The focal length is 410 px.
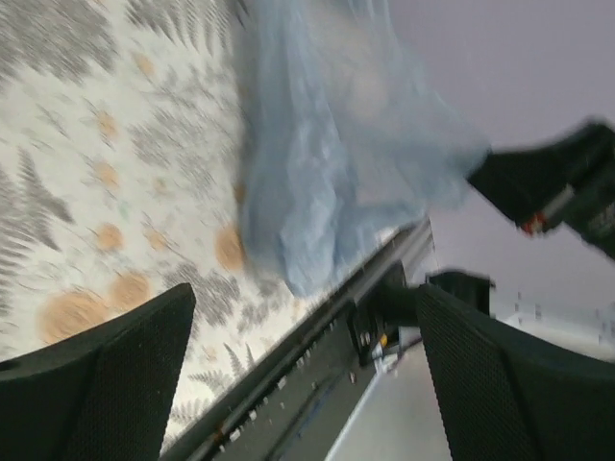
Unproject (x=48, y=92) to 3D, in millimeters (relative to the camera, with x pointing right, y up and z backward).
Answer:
(-158, 84, -252)

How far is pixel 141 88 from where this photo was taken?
30.8 cm

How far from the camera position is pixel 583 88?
65.3cm

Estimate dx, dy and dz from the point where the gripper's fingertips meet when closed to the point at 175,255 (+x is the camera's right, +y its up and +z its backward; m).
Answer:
(-0.101, 0.001, -0.170)

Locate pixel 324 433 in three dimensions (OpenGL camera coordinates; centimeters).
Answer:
(1.9, -22.8, -45.8)

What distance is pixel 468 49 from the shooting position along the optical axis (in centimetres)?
71.6

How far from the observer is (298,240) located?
36.3 cm

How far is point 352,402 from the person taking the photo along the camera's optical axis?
51.5cm

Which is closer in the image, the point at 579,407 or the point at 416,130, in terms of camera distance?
the point at 579,407

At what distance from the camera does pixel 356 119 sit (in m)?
0.363

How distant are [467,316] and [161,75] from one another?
11.95 inches

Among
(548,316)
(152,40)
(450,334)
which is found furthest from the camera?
(548,316)

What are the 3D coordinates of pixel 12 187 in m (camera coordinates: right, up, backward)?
(-0.164, 0.024, -0.230)

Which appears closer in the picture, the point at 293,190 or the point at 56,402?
the point at 56,402

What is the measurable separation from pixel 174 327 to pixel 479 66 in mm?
750

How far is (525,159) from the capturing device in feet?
1.122

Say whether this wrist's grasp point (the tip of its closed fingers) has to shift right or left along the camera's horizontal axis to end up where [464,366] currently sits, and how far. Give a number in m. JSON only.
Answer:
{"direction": "right", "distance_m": 0.041}

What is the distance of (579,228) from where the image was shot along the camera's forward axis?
1.087 ft

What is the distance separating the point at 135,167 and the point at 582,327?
543 mm

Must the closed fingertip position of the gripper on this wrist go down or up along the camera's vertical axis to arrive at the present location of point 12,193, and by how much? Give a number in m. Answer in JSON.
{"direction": "up", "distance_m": 0.041}

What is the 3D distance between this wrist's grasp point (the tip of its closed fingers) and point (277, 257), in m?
0.223

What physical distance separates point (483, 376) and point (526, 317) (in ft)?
1.575

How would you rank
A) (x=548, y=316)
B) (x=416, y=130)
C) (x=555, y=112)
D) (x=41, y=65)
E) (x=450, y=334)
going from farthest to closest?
(x=555, y=112)
(x=548, y=316)
(x=416, y=130)
(x=41, y=65)
(x=450, y=334)

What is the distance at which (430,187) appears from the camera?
366mm

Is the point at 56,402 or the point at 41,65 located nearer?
the point at 56,402

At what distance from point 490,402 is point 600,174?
0.304 meters

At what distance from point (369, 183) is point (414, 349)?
42.0 cm
